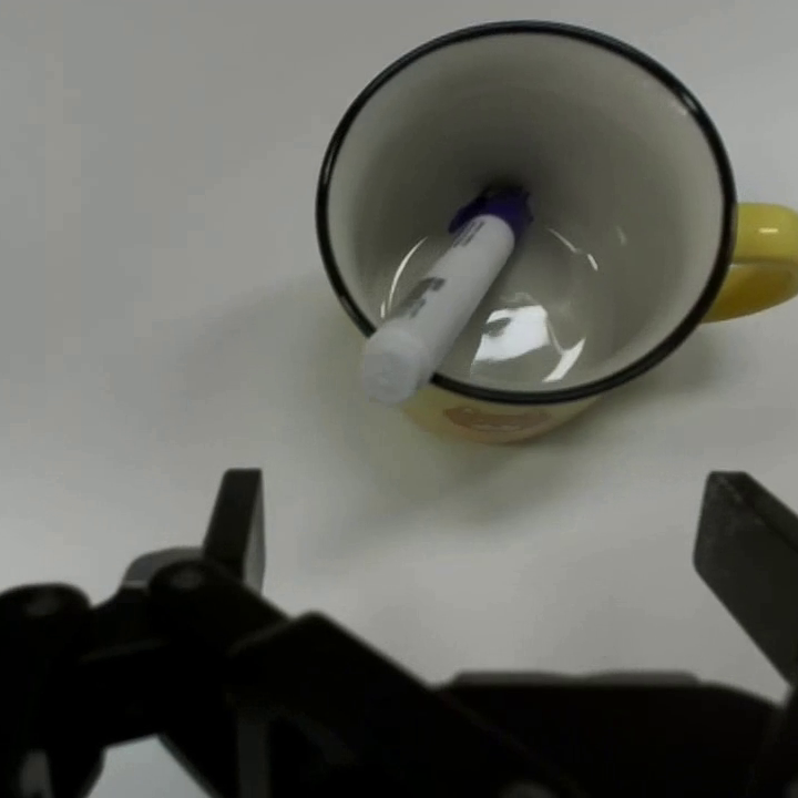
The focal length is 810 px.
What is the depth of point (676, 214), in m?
0.20
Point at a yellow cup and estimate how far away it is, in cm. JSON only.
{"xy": [628, 187], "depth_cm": 22.2}
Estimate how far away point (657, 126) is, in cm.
19.9
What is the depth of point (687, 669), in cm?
24.6
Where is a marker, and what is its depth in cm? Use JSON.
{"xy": [446, 294], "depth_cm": 18.4}
